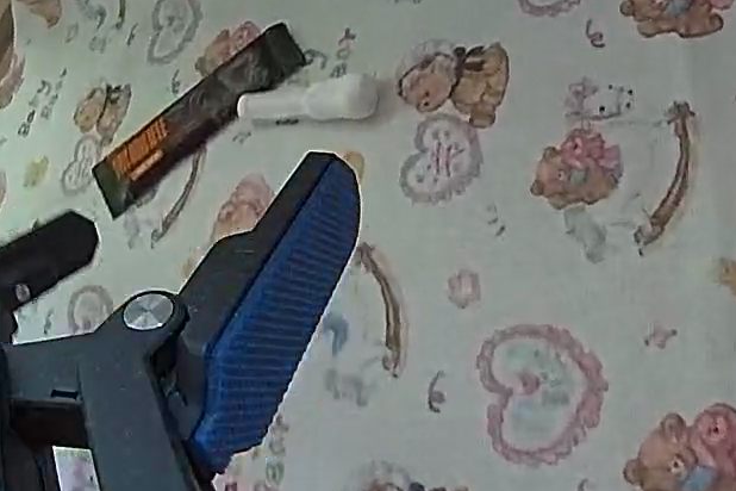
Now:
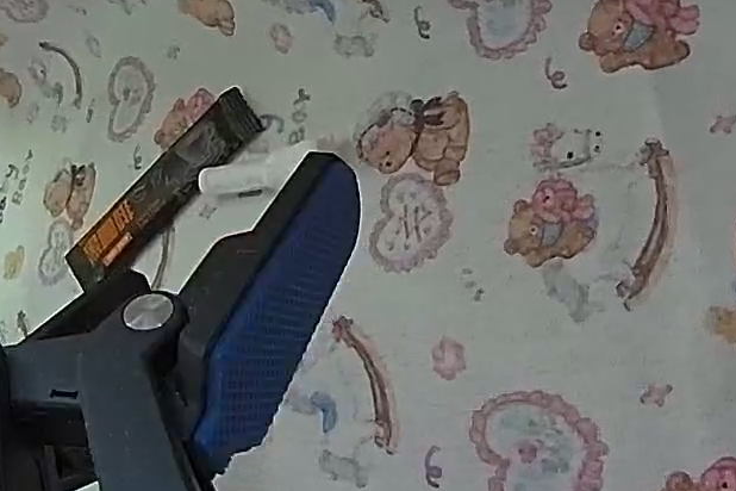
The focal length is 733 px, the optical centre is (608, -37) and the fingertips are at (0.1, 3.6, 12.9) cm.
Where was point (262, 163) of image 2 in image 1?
[303, 93]
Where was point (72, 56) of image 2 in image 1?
out of view
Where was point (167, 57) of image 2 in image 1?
out of view
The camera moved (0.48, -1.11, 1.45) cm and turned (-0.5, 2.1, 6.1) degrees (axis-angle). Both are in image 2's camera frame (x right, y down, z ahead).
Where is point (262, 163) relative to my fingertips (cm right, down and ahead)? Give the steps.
Same point in image 1: (303, 93)
Lens distortion: too large to triangulate
Estimated depth ~ 20.7 cm
Right of the camera ~ -10.9 cm
Down from the camera ~ 6.3 cm
Offset = (right, down, depth) - fingertips = (-10.9, 6.3, 20.7) - (0.1, 3.6, 12.9) = (-11.0, 2.7, 7.8) cm
If I closed now, would that point be between the fingertips? no
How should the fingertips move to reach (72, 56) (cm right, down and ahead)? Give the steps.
Same point in image 1: out of view, so can't triangulate
Estimated depth ~ 25.6 cm
Right of the camera ~ -23.5 cm
Down from the camera ~ 4.1 cm
Offset = (right, down, depth) - fingertips = (-23.5, 4.1, 25.6) - (0.1, 3.6, 12.9) = (-23.6, 0.5, 12.7) cm
If I closed now, would that point be between the fingertips? no
